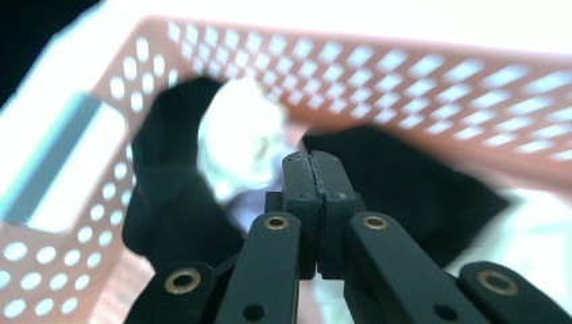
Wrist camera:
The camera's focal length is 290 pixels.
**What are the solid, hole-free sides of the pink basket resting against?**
Its sides aren't solid; they're full of holes.

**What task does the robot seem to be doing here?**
It seems to be handling soft, cloth-like items, perhaps laundry, in a basket.

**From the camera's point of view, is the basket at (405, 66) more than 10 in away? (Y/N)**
N

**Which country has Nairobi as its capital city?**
Nairobi is the capital of Kenya.

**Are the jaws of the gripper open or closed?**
They are closed.

